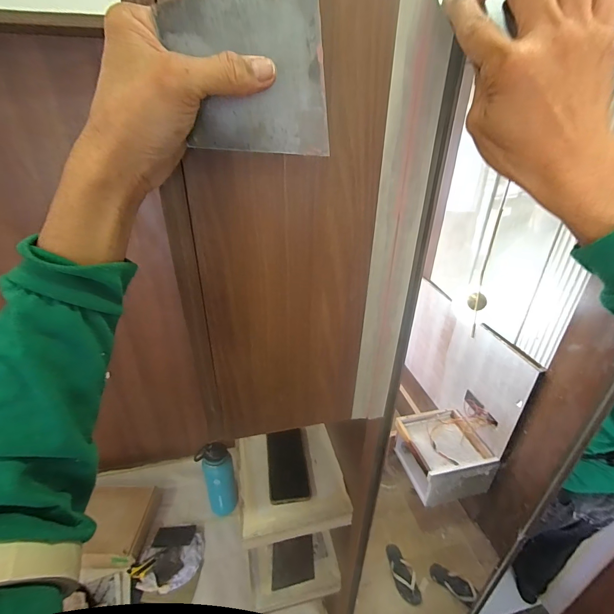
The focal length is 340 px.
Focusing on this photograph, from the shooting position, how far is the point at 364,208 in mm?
331

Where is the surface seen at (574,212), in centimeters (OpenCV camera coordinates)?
(17.6, -6.2, 22.2)

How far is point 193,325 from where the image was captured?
13.78 inches

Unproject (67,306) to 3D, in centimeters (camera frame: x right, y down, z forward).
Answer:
(-15.0, 0.0, 21.1)

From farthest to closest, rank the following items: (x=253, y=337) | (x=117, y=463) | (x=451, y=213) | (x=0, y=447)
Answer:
(x=451, y=213) → (x=117, y=463) → (x=253, y=337) → (x=0, y=447)

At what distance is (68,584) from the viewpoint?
0.735 ft

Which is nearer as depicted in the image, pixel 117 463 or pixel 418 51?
pixel 418 51

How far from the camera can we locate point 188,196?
288 mm

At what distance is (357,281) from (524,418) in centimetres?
151.6

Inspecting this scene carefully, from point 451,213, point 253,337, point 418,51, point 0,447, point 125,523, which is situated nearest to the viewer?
point 0,447

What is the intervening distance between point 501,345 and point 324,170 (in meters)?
1.534

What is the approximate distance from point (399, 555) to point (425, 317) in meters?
1.283

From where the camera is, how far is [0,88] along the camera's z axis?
68.6 centimetres

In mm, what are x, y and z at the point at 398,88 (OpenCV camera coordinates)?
(77, -185, 285)

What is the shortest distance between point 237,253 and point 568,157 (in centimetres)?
26.2

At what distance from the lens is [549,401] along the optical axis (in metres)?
1.349

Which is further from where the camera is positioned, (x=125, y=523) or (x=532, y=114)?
(x=125, y=523)

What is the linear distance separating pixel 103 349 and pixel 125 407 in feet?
3.539

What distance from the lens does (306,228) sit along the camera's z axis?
1.080ft

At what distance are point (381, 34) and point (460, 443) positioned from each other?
183.2 centimetres

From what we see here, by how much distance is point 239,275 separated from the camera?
0.333 m

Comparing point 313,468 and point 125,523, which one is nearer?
point 313,468

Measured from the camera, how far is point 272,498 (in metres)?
0.617
